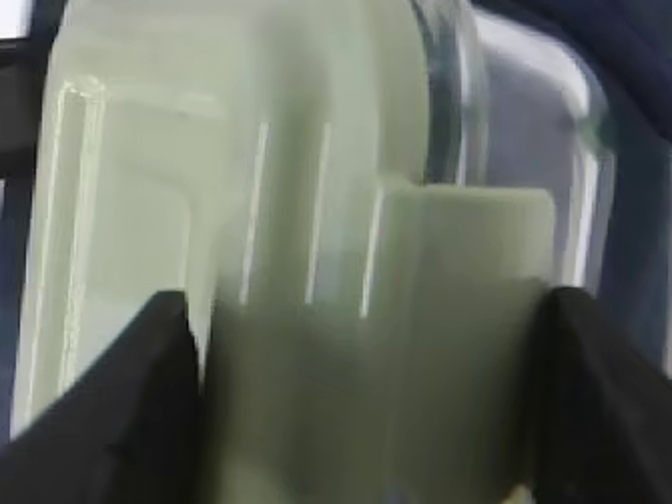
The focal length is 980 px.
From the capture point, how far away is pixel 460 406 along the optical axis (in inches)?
4.16

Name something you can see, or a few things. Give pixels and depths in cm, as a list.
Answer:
- lid (311, 167): 10.6 cm

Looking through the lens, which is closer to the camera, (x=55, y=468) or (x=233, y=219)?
(x=55, y=468)

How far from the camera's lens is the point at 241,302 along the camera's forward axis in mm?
112

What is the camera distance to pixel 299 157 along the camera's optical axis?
107 millimetres

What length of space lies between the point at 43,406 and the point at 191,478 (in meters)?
0.061

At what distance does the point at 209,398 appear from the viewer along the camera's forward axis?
0.388ft

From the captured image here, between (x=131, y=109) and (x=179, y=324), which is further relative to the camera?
(x=131, y=109)

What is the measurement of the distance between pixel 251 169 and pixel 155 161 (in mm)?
30

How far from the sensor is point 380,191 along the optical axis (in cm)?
9.9

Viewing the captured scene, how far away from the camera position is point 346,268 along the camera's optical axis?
0.103 metres

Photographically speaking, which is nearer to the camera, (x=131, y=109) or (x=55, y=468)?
(x=55, y=468)

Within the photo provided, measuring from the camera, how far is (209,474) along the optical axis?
120mm

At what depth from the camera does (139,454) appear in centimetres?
9.1

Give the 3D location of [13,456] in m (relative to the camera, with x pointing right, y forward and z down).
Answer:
(-0.026, 0.084, 0.017)

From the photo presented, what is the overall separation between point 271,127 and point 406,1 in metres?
0.020

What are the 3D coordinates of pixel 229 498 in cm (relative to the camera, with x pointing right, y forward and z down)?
(-1.2, 11.7, 2.8)

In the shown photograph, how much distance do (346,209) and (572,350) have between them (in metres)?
0.027
